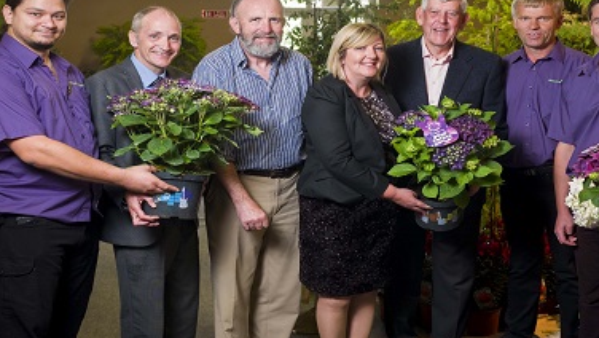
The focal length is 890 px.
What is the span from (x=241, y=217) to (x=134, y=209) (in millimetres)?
433

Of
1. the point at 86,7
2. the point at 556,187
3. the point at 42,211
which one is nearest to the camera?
the point at 42,211

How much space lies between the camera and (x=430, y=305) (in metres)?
4.22

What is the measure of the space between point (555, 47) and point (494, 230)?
4.11ft

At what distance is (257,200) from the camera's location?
3412 millimetres

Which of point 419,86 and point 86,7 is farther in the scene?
point 86,7

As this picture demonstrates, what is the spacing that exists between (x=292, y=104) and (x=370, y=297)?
2.67 ft

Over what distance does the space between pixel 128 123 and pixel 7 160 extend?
39cm

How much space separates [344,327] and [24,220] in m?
1.29

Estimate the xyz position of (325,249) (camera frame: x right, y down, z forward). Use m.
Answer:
(0.10, 0.30, 3.32)

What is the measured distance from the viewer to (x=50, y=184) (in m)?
2.89

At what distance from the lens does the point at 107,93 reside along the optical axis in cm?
313

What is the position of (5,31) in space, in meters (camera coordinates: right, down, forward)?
(-0.97, -0.46, 3.00)

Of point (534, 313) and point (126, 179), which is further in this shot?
point (534, 313)

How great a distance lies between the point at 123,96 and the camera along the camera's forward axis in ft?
9.72

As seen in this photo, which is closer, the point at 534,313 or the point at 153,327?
the point at 153,327

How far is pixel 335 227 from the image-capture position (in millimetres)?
3303

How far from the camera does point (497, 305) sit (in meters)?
4.20

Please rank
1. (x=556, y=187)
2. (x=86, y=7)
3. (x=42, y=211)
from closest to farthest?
(x=42, y=211)
(x=556, y=187)
(x=86, y=7)

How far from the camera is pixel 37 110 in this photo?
2.85 metres

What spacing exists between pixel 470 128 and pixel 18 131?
1.48m

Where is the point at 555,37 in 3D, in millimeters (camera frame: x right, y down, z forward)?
(1099, -565, 3754)

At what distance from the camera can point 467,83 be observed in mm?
3559
